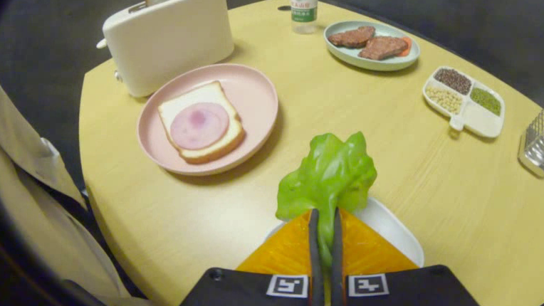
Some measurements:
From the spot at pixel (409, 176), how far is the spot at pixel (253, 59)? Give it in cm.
37.8 cm

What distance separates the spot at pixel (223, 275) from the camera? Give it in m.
0.078 m

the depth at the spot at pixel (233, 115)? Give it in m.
0.304 m

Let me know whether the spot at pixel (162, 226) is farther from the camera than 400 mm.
No

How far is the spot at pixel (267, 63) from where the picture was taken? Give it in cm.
42.1 cm

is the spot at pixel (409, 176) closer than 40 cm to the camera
Yes

